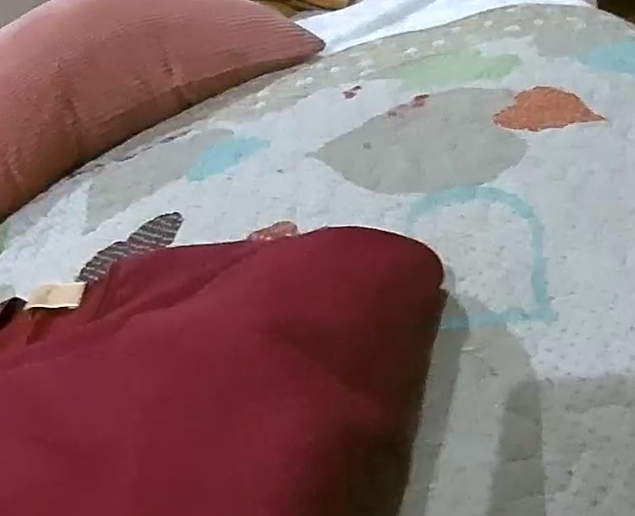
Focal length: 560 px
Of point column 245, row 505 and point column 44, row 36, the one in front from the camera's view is point column 245, row 505.
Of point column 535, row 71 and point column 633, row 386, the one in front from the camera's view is point column 633, row 386.
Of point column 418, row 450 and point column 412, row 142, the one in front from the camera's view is point column 418, row 450.
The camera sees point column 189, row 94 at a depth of 51.0 centimeters.
